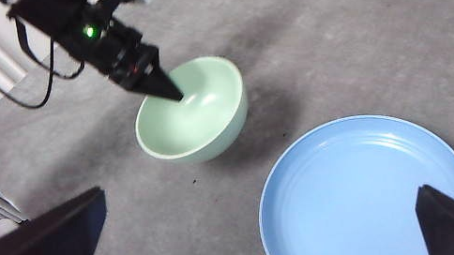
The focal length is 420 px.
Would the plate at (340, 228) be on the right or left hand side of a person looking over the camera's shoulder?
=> Right.
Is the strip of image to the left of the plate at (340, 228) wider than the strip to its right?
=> Yes.
